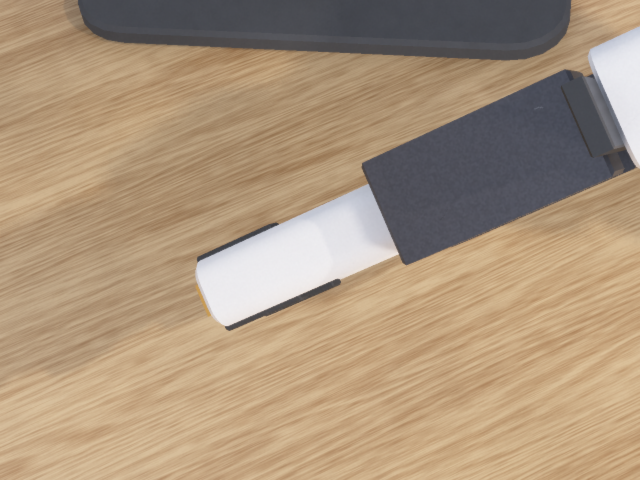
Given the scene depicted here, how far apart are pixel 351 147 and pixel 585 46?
0.112 m

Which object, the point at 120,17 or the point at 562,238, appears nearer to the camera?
the point at 562,238

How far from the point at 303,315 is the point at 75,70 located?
170 millimetres

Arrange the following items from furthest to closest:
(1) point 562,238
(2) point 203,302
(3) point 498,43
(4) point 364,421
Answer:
(3) point 498,43
(1) point 562,238
(4) point 364,421
(2) point 203,302

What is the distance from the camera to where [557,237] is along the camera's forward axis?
1.810ft

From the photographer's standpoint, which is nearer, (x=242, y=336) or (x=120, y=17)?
(x=242, y=336)

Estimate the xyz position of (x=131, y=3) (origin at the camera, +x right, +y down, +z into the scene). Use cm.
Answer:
(-8.4, -10.5, 63.8)

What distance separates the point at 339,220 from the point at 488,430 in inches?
5.70

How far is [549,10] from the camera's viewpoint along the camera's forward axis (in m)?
0.612

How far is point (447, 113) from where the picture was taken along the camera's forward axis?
59.5 cm

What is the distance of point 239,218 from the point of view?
57.1 cm

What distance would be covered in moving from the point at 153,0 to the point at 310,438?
23.1 cm

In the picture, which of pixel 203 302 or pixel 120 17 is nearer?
pixel 203 302

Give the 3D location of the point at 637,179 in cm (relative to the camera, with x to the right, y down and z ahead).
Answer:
(12.6, -2.4, 56.5)

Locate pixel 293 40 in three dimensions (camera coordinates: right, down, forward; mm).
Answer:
(-11, -86, 617)

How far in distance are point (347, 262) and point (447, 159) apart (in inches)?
1.73

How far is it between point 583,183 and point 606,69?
0.031m

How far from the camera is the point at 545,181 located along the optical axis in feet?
1.182

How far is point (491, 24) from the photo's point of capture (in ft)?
2.002

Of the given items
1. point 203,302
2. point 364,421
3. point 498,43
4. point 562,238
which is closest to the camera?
point 203,302

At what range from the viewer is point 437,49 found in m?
0.609

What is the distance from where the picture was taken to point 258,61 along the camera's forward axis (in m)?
0.623

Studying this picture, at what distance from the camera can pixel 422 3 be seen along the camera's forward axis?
622 mm
